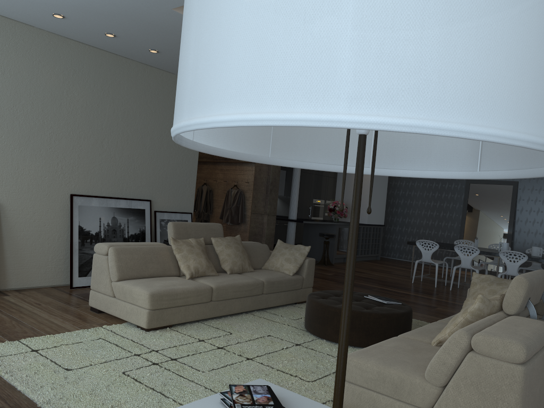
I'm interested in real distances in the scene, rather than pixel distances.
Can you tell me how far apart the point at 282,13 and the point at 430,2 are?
0.57 ft

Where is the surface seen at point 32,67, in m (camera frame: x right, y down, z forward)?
(-2.72, -1.55, 5.34)

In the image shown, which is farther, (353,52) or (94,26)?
(94,26)

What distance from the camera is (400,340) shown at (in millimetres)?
3280

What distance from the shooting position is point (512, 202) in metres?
11.2

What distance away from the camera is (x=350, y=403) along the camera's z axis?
2829 mm

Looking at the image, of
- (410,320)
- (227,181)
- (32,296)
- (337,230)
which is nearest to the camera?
(410,320)

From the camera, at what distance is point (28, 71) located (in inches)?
209

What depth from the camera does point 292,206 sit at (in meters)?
10.1

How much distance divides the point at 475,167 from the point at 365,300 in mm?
3907

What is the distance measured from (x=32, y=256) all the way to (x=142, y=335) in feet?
7.48

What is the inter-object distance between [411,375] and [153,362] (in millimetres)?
1850

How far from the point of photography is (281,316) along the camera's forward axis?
5169mm

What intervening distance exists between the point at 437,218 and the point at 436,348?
984cm

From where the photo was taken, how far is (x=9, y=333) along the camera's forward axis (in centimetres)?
385

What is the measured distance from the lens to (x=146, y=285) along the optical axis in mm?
4356

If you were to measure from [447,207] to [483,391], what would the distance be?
10536 millimetres

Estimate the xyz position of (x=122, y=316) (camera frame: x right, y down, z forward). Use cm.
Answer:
(-139, 104, 438)

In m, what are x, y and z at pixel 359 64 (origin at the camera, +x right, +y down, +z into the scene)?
(0.10, -0.16, 0.54)

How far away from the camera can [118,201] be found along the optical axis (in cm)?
629

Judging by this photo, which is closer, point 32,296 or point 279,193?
point 32,296

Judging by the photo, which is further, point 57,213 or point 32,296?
point 57,213

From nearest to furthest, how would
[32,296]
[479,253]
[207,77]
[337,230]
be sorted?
[207,77] → [32,296] → [479,253] → [337,230]
